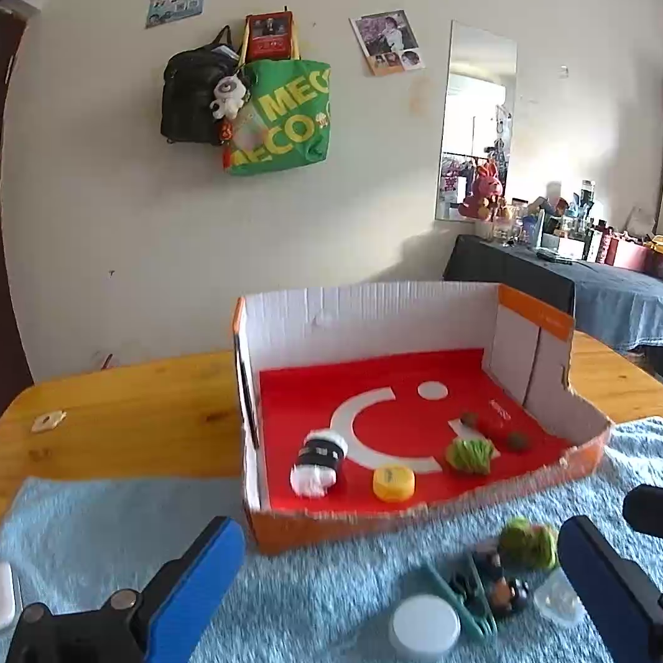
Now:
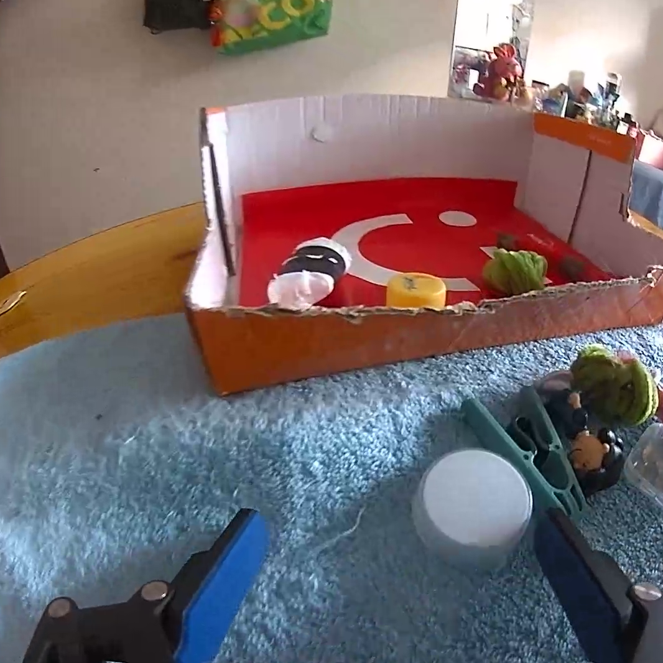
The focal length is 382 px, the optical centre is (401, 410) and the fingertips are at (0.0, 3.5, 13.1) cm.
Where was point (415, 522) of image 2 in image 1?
[389, 638]
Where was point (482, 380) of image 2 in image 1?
[437, 545]
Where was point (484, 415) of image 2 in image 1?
[434, 574]
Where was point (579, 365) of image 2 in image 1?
[504, 534]
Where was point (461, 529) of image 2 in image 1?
[415, 643]
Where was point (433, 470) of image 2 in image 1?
[400, 609]
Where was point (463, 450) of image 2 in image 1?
[421, 595]
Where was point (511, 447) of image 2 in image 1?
[449, 594]
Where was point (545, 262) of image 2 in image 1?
[491, 446]
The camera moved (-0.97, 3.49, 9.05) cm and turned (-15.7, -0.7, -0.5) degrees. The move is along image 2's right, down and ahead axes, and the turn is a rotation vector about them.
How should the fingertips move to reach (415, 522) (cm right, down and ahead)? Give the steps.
In image 1: (389, 638)
Lens distortion: too large to triangulate
Estimated depth ≈ 12.2 cm
Right of the camera = (x - centre x) × depth / focal length = (415 - 401) × 12.2 / 382 = 0.4 cm
Down from the camera = (y - centre y) × depth / focal length = (522 - 410) × 12.2 / 382 = 3.6 cm
From the fingertips = (right, down, depth) - fingertips = (0.4, 3.6, 12.2) - (0.0, 3.5, 13.1) = (0.4, 0.1, -0.9) cm
Between the fingers? yes
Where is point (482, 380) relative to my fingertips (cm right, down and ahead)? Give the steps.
In image 1: (437, 545)
Lens distortion: too large to triangulate
Estimated depth ≈ 16.9 cm
Right of the camera = (x - centre x) × depth / focal length = (482 - 401) × 16.9 / 382 = 3.6 cm
Down from the camera = (y - centre y) × depth / focal length = (380 - 410) × 16.9 / 382 = -1.3 cm
From the fingertips = (right, down, depth) - fingertips = (3.6, -1.3, 16.9) - (0.0, 3.5, 13.1) = (3.6, -4.8, 3.8) cm
Between the fingers? no
